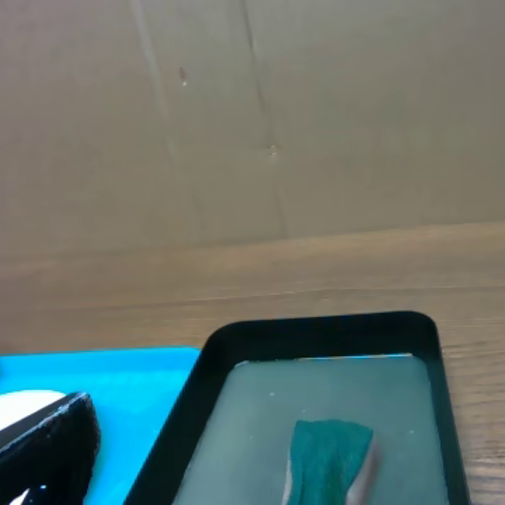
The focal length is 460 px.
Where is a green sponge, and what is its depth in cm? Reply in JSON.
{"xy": [331, 472], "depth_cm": 26.3}
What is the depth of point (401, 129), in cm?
57.3
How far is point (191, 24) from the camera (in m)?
0.557
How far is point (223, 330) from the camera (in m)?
0.392
